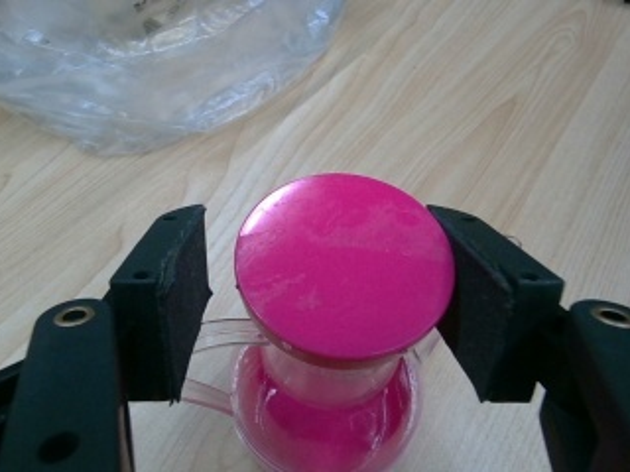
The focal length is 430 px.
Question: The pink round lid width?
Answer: around 4.4cm

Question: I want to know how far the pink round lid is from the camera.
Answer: around 8.6cm

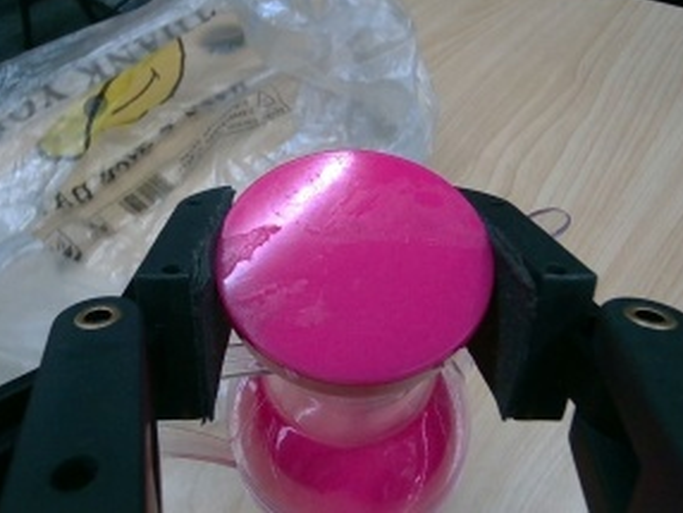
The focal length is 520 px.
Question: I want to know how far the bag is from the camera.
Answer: around 18.5cm

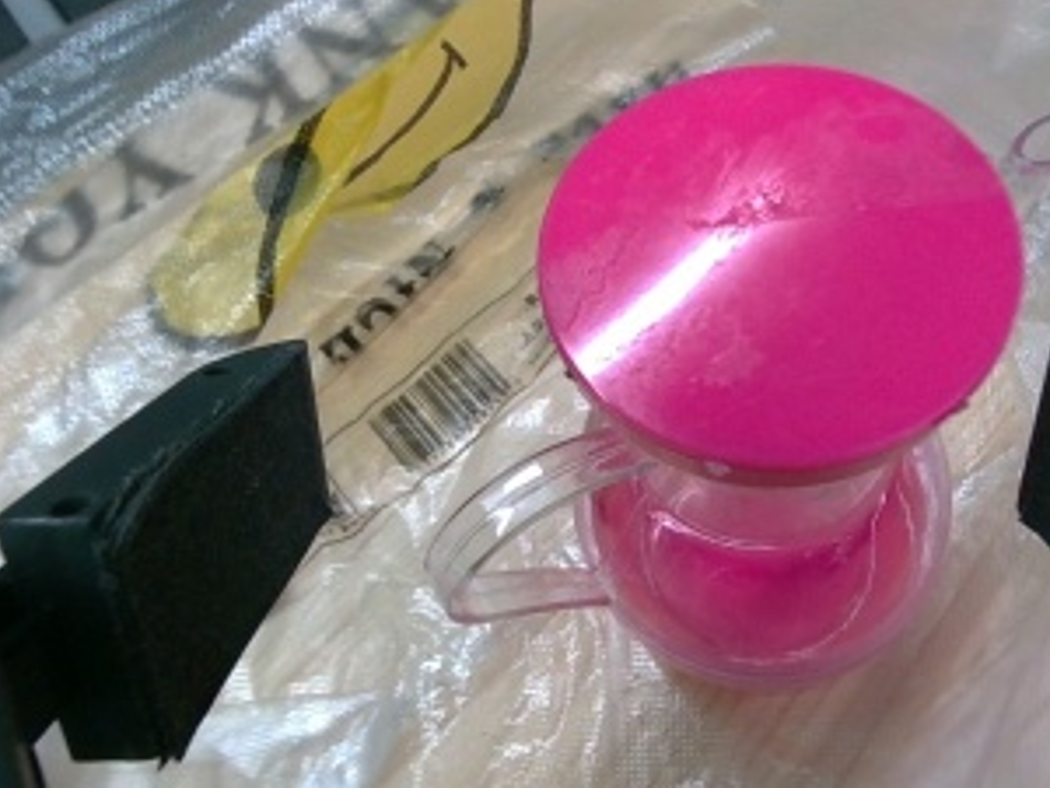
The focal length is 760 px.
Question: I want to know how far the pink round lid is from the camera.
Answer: around 6.8cm

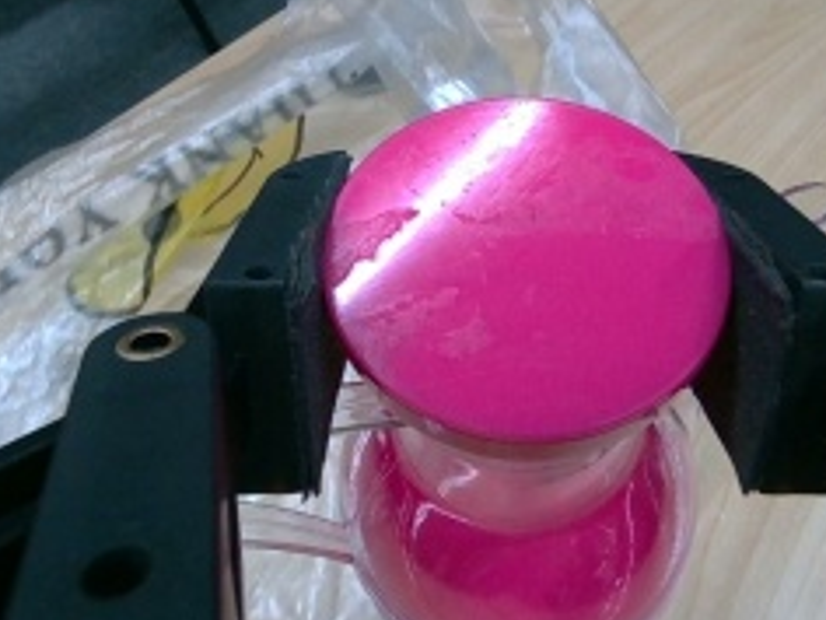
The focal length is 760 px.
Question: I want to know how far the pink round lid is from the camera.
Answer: around 8.5cm

